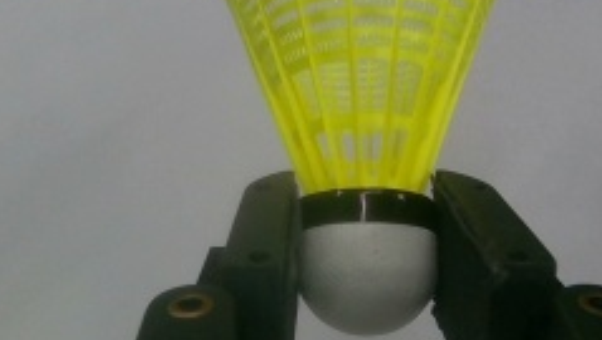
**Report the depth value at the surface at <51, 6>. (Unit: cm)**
Its depth is about 30.0 cm.

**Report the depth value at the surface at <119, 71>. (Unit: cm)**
The depth is 28.9 cm.

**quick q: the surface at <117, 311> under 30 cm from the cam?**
yes

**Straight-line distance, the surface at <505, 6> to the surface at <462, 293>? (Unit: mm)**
The distance is about 353 mm.

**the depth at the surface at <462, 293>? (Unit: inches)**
I'd say 3.3 in.

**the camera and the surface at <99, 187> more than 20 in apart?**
no

